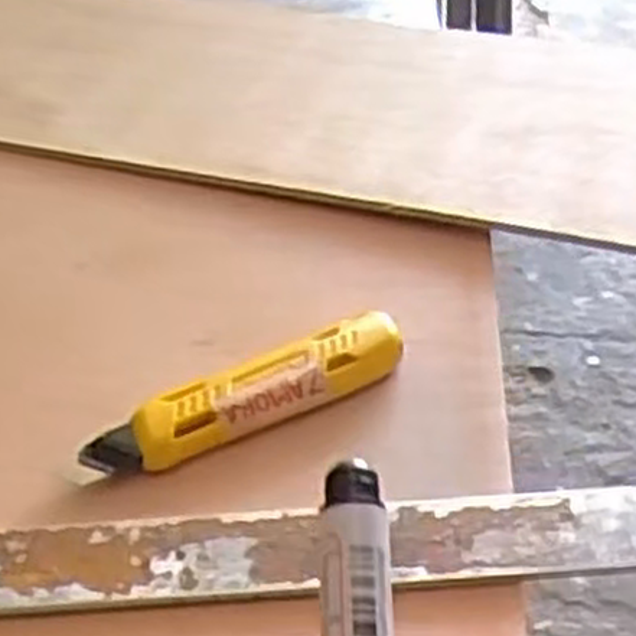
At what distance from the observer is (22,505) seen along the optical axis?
43.2 centimetres

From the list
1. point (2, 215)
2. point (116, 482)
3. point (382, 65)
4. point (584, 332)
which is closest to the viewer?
point (116, 482)

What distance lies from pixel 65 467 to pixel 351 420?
11.7 centimetres

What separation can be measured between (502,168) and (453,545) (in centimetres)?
25.6

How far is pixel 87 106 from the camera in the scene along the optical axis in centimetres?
66.8

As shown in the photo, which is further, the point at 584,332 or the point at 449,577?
the point at 584,332

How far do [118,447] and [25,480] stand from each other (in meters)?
0.039

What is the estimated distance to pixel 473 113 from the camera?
0.659 m

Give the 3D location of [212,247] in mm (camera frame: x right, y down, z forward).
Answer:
(-54, -36, 581)

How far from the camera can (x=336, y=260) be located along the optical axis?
1.846 feet

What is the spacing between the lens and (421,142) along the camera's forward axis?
63.7 cm

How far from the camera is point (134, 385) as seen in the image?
491 millimetres

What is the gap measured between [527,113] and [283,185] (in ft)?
0.505

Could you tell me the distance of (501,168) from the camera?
608mm

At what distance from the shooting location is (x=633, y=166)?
60.3cm

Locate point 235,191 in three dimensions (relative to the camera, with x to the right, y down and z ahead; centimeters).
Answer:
(-4.4, -6.8, 60.9)

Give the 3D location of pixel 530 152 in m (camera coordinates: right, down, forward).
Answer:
(0.115, -0.090, 0.620)

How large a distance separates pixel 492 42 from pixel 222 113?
18.9 centimetres

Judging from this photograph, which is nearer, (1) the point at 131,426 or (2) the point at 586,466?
(1) the point at 131,426

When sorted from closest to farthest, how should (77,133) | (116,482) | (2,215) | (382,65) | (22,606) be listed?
(22,606) → (116,482) → (2,215) → (77,133) → (382,65)

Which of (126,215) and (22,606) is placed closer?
(22,606)

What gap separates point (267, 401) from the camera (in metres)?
0.460

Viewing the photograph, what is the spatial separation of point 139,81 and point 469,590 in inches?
16.29
